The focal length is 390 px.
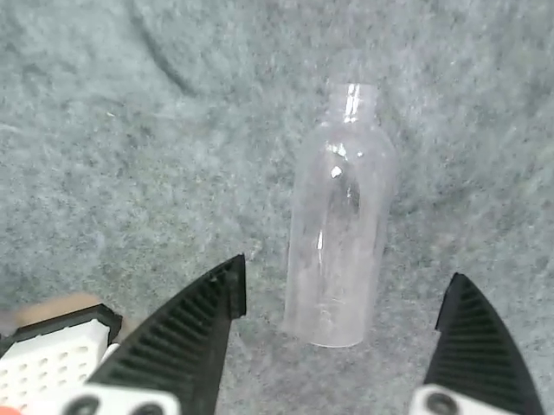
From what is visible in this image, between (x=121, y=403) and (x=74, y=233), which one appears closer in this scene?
(x=121, y=403)

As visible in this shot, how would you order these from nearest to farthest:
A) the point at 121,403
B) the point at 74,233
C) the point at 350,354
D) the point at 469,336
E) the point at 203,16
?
the point at 121,403, the point at 469,336, the point at 203,16, the point at 74,233, the point at 350,354

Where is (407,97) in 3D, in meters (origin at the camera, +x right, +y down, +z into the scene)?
(0.056, -0.051, 0.179)

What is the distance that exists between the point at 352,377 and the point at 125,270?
13.7 centimetres

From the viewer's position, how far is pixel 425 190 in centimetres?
19.2

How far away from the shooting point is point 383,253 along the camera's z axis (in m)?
0.200

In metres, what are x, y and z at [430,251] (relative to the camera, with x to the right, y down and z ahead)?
(0.075, 0.022, 0.202)

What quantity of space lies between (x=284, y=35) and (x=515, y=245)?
0.514 feet

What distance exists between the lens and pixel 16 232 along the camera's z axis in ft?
0.604

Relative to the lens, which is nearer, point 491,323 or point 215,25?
point 491,323

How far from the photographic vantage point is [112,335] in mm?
206

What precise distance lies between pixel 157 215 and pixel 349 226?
93 mm

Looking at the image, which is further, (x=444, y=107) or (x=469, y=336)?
(x=444, y=107)

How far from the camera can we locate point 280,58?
171mm

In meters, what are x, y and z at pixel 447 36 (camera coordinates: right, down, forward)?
(0.072, -0.076, 0.173)

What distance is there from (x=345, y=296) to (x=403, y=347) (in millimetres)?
49

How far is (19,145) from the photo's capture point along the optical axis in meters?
0.173

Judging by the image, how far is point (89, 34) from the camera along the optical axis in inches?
6.41

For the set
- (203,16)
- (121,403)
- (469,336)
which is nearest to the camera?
(121,403)

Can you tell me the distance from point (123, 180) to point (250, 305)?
0.292ft

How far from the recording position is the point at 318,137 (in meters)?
0.181

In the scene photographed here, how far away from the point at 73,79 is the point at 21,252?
0.286 feet

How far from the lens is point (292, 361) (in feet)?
0.709
